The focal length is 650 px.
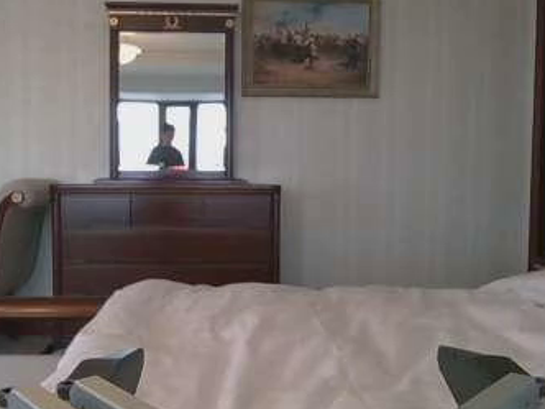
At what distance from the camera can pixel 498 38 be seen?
391.3 centimetres

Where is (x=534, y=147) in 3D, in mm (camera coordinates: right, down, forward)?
(1573, -345, 3921)

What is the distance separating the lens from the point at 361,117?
3859 millimetres

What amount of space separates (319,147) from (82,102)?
1.395 metres

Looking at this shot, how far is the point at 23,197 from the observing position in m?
2.971

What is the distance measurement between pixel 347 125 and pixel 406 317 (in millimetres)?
2547

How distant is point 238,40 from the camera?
148.03 inches

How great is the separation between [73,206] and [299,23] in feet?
5.468

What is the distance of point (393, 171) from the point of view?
389.1cm

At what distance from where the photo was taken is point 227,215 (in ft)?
10.865

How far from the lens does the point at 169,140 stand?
12.289ft

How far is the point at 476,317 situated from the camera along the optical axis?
4.845 ft

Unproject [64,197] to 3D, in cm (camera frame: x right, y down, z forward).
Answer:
(-104.7, -3.3, 324.0)

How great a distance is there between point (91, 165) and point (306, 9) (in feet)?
5.063

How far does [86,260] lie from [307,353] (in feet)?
7.776

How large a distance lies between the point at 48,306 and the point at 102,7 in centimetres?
238.4

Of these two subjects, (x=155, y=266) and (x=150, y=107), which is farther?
(x=150, y=107)

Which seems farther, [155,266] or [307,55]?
[307,55]

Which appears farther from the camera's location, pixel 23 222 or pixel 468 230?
pixel 468 230

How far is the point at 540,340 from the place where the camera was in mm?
1214

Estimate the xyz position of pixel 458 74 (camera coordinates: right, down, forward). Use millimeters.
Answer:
(1114, -776, 3901)
